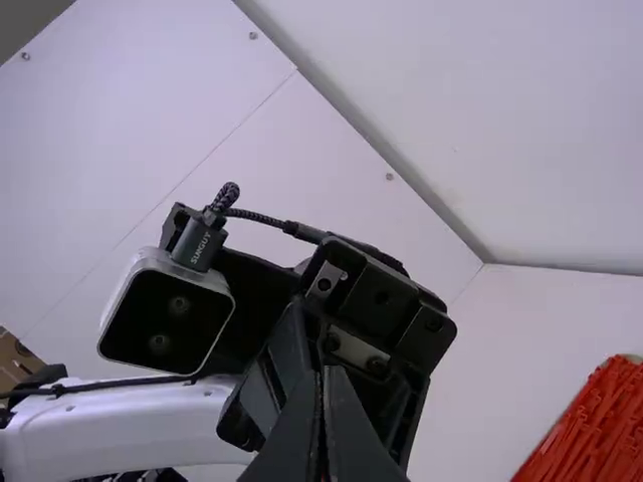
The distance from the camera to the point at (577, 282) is 63.2 cm.
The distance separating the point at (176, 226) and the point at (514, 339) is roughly 62.6 cm.
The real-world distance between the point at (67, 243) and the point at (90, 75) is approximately 32.5 cm.
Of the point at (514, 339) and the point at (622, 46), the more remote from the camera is the point at (514, 339).
